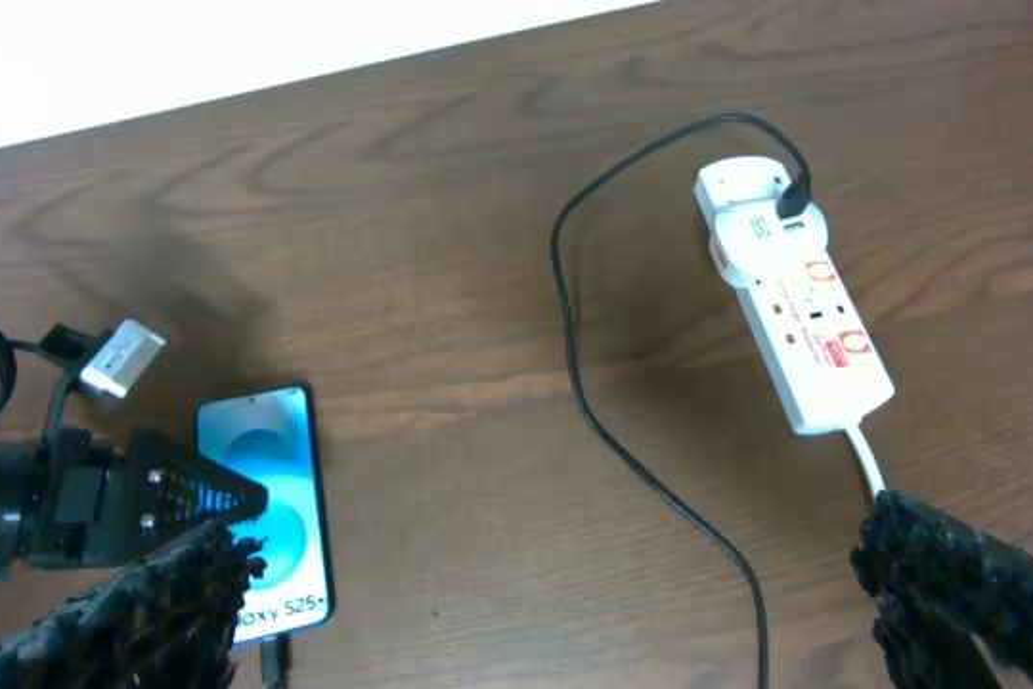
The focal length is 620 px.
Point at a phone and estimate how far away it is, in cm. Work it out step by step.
Pixel: (255, 427)
Edge pixels: (249, 395), (293, 628)
Span in pixels = √((293 - 249)² + (628 - 395)²) = 237 px
Real span ≈ 16.0 cm
Distance = focal length × real span / span in pixels = 620 × 16.0 / 237 = 41.9 cm
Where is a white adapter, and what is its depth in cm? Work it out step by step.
Pixel: (769, 249)
Edge pixels: (731, 159), (868, 450)
Span in pixels = √((868 - 731)² + (450 - 159)²) = 322 px
Real span ≈ 22.6 cm
Distance = focal length × real span / span in pixels = 620 × 22.6 / 322 = 43.5 cm
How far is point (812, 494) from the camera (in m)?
0.387
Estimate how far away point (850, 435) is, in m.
0.390
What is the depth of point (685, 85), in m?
0.534
